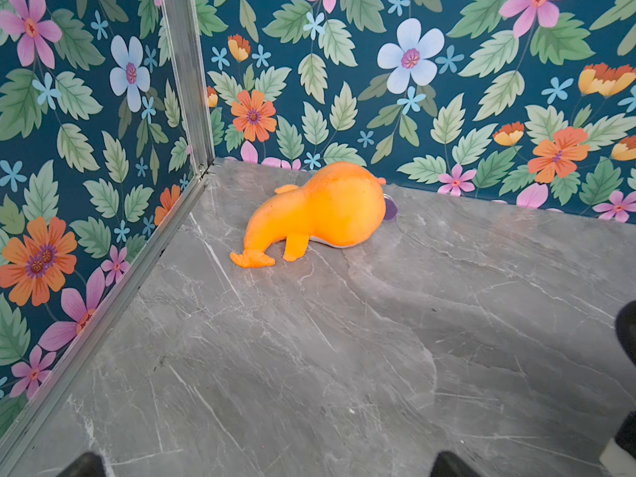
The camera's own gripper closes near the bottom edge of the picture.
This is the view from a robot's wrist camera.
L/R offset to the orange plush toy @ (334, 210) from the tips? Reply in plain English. Laterally, the orange plush toy @ (334, 210) lies away from the gripper tips by 8.0cm to the right.
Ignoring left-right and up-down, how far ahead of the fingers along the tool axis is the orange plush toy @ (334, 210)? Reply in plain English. Looking down the gripper's axis, the fingertips are behind the orange plush toy @ (334, 210) by 36.8cm.
